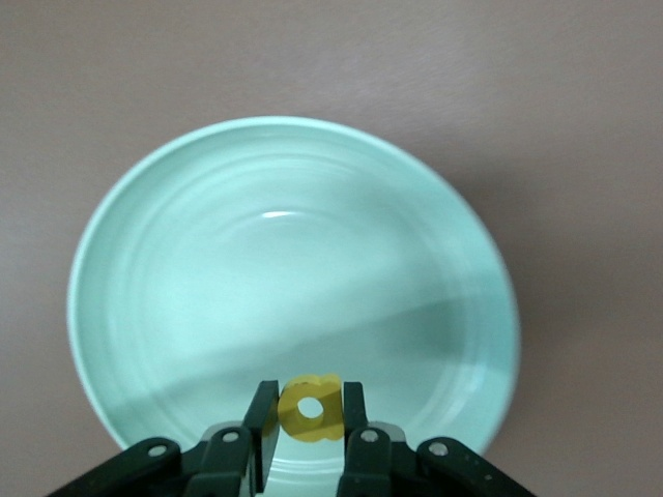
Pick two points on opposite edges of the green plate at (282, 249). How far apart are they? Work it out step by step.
Real size ≈ 18.5 cm
Opposite edges: (71, 280), (510, 285)
Size in the image = sqrt((510 - 71)^2 + (285 - 280)^2) = 439 px
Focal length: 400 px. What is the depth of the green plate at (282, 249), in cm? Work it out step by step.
Depth = focal length * real size / size in the image = 400 * 18.5 / 439 = 16.9 cm
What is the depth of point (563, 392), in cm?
19.4
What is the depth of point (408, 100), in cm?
16.7
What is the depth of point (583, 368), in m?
0.19
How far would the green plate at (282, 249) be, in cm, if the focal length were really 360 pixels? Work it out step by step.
Depth = focal length * real size / size in the image = 360 * 18.5 / 439 = 15.2 cm
